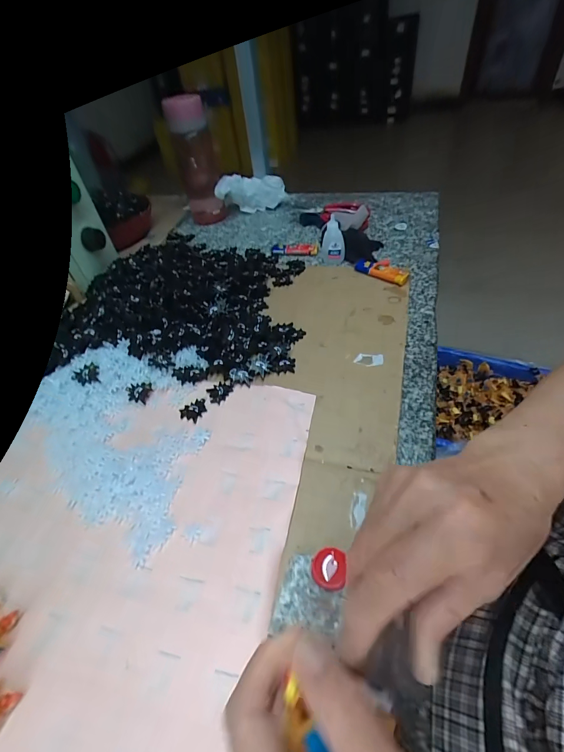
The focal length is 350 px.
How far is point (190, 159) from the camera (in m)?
0.61
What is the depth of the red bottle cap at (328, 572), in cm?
23.6
